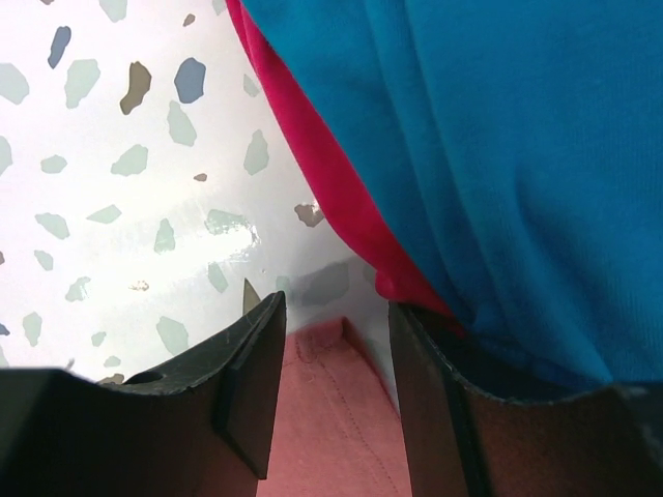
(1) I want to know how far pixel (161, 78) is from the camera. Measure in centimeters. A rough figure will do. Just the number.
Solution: 15
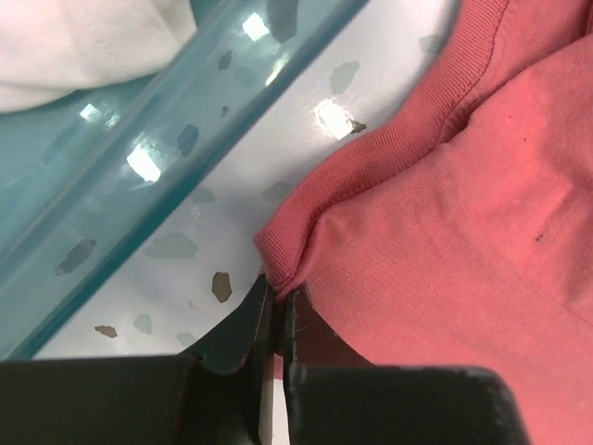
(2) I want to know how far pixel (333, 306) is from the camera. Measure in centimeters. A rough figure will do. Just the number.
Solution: 15
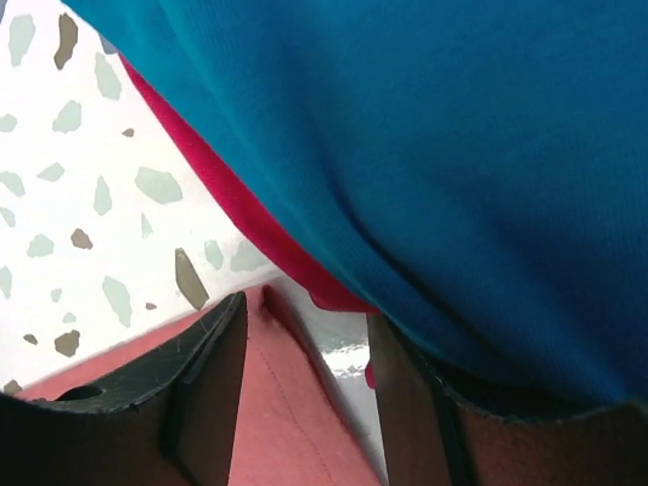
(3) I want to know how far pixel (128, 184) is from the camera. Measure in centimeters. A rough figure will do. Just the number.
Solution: 18
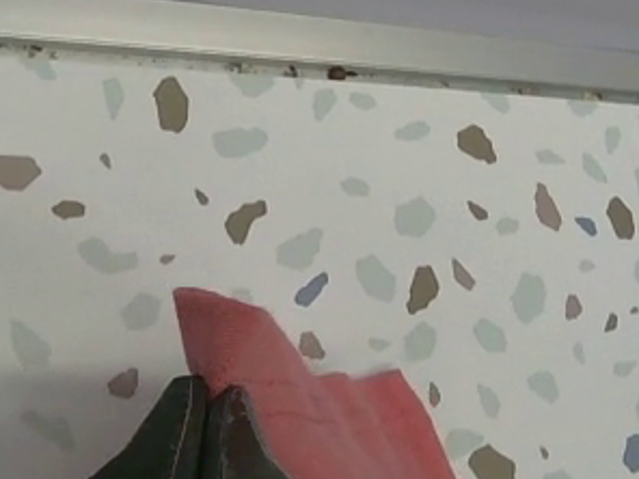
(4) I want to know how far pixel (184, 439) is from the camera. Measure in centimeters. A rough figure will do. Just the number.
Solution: 11
